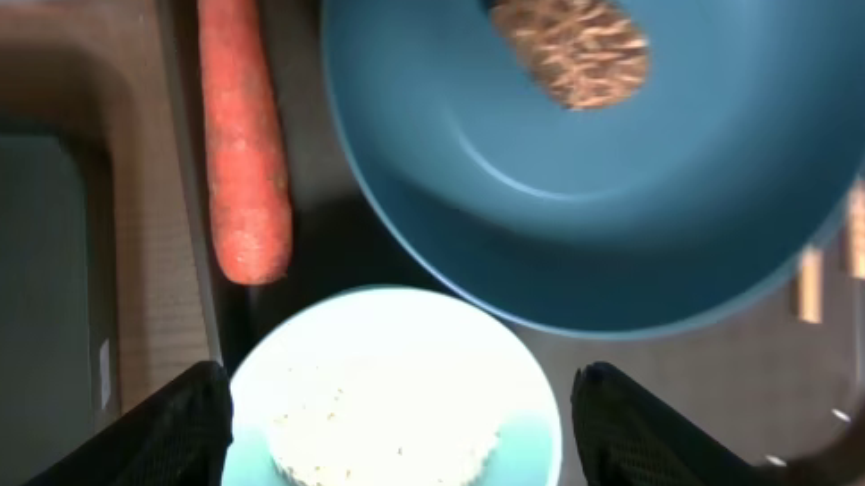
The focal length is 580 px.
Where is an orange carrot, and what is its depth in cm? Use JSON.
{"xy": [242, 117], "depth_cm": 20.2}
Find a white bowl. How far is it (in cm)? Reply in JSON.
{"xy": [388, 324], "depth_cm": 20.7}
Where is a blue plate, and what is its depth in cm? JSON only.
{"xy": [613, 220], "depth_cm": 24.3}
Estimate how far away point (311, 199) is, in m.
0.232
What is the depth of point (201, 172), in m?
0.225
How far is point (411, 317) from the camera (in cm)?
20.3
